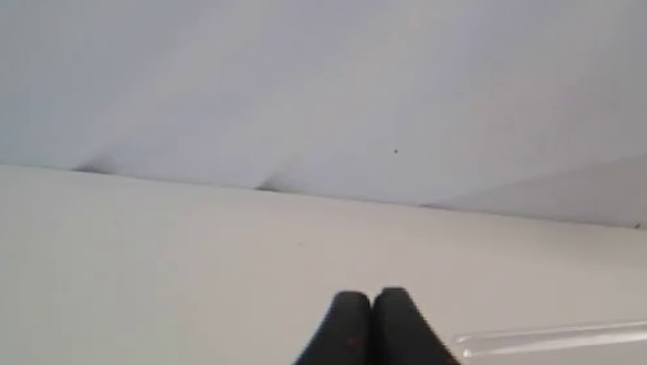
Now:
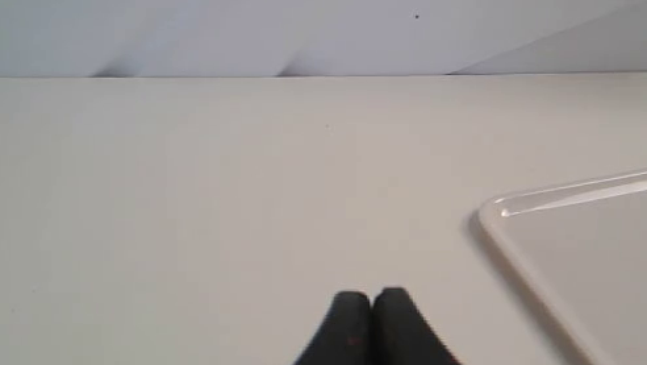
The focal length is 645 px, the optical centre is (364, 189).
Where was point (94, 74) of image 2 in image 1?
[77, 168]
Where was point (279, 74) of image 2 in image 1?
[259, 187]
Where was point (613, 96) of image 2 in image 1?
[574, 246]
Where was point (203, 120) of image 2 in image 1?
[180, 225]
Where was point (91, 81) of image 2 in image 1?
[73, 173]
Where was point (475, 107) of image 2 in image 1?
[445, 241]
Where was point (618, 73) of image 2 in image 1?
[580, 223]
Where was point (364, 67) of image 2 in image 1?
[343, 190]
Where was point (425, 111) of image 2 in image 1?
[397, 239]
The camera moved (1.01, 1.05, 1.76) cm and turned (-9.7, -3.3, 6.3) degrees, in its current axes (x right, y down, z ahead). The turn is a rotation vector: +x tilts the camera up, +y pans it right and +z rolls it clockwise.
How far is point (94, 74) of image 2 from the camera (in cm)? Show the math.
Same point in image 1: (77, 168)
Lens distortion: small
Without the rotation = (77, 168) rotated by (9.7, 3.3, -6.3) degrees = (110, 89)
Parallax in x = 110 - 94 = 16 px
Pixels from centre = 110 - 364 = -254 px
Depth = (focal length * move right - pixels from centre * move ahead) / parallax = (645 * 1.01 - (-254) * 1.76) / 16 = (651.45 - (-447.04)) / 16 = 1098.49 / 16 = 68.7 cm
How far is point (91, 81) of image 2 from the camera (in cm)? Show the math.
Same point in image 1: (73, 173)
Lens distortion: small
Without the rotation = (73, 173) rotated by (9.7, 3.3, -6.3) degrees = (107, 94)
Parallax in x = 107 - 91 = 16 px
Pixels from centre = 107 - 364 = -257 px
Depth = (focal length * move right - pixels from centre * move ahead) / parallax = (645 * 1.01 - (-257) * 1.76) / 16 = (651.45 - (-452.32)) / 16 = 1103.77 / 16 = 69.0 cm
